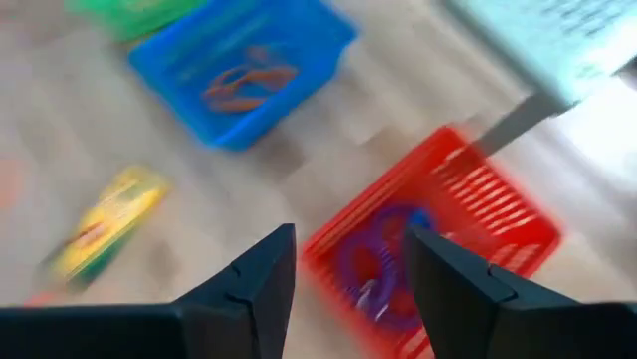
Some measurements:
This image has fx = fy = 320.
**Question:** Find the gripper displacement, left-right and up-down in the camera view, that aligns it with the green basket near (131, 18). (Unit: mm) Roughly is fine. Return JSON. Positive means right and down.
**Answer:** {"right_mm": -197, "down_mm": -92}

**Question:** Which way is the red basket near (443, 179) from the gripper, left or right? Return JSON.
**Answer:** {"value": "right"}

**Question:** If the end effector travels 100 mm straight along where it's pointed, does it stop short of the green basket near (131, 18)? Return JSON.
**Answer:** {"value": true}

